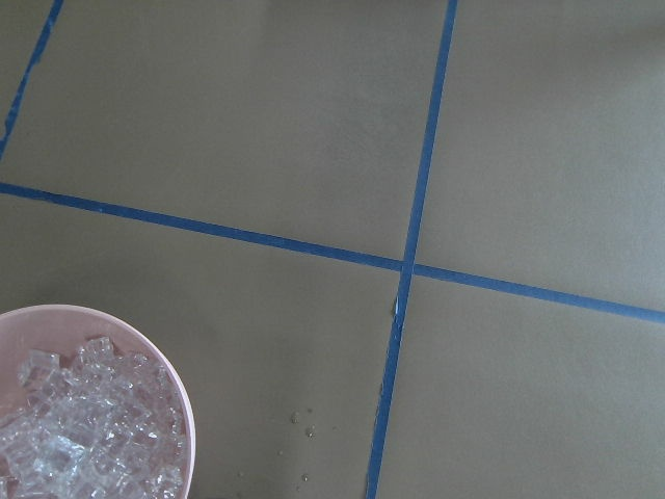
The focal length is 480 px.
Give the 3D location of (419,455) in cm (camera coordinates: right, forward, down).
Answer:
(7.2, 40.5, 17.5)

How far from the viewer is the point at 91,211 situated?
17.58 inches

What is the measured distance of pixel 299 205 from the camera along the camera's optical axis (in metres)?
0.453

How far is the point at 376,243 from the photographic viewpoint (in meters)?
0.446

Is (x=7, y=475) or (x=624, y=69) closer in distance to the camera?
(x=7, y=475)

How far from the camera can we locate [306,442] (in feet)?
1.329

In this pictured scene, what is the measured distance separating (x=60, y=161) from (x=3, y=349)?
0.186 meters

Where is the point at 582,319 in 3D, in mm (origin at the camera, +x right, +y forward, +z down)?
(225, 435, 65)

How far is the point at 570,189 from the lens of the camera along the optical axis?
0.463 metres

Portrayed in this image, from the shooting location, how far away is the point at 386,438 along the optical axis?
0.407 metres

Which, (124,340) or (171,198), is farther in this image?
(171,198)

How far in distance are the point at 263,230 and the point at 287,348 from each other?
111mm

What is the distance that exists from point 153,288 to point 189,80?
210 mm

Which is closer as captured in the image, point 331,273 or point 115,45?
point 331,273

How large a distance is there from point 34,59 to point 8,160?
0.110 metres

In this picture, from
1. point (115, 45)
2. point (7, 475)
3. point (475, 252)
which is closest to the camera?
point (7, 475)

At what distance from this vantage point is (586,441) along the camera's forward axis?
1.348 feet

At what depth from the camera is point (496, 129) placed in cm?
47.6

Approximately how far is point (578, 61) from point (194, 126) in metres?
0.396

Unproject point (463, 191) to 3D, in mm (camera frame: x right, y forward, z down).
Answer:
(125, 460, -54)

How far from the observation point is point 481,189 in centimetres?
46.1

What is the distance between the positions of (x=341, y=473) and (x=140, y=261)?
0.255 m

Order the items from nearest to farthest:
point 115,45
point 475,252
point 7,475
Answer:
point 7,475 < point 475,252 < point 115,45
